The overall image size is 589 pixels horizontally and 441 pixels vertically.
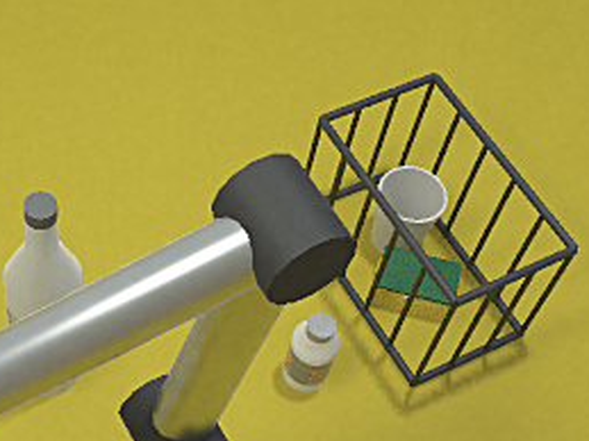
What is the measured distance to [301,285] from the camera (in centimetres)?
86.7

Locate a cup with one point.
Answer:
[408,201]

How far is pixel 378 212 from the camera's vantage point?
1407 millimetres

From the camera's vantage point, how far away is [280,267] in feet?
2.723

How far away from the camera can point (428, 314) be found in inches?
55.39

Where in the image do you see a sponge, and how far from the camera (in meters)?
(403, 278), 1.391 meters

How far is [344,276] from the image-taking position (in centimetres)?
141.5

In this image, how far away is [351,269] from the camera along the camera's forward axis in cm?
143.6

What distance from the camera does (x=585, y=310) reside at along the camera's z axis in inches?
57.26

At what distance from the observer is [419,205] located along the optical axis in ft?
4.766
